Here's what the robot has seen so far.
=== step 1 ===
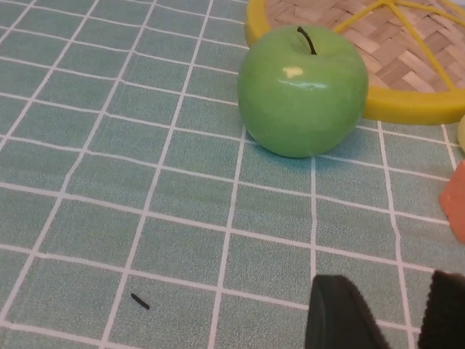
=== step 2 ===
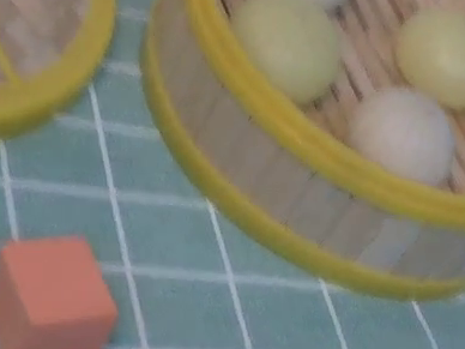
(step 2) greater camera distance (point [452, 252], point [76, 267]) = Point [452, 252].
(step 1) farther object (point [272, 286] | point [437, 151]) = Point [437, 151].
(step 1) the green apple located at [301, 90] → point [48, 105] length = 7 inches.
